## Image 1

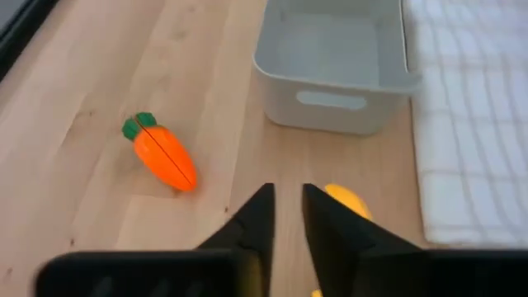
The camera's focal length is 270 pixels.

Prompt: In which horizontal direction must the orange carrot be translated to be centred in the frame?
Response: Right

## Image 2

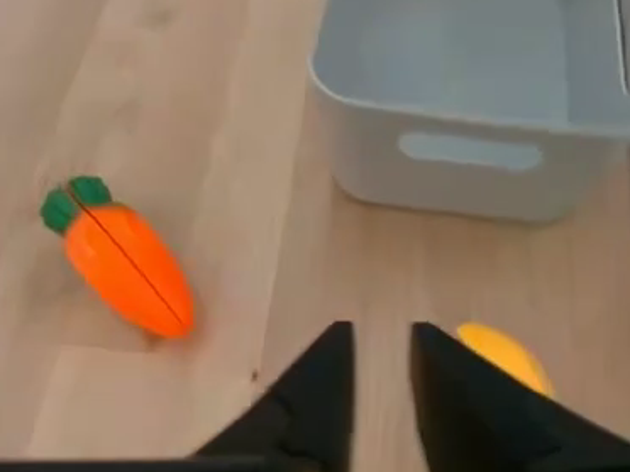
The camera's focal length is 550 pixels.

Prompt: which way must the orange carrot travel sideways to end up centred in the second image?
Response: Right

